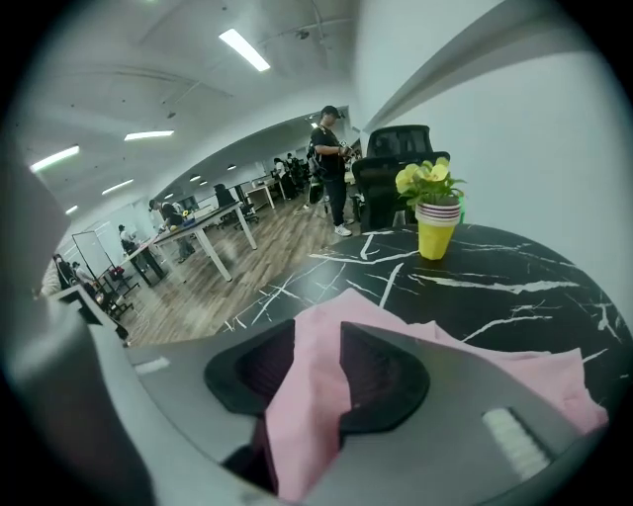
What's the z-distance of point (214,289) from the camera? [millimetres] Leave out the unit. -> 1517
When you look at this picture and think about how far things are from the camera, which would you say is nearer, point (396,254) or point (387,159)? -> point (396,254)
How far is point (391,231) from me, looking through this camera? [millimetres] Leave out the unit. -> 350
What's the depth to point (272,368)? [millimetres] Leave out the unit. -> 71
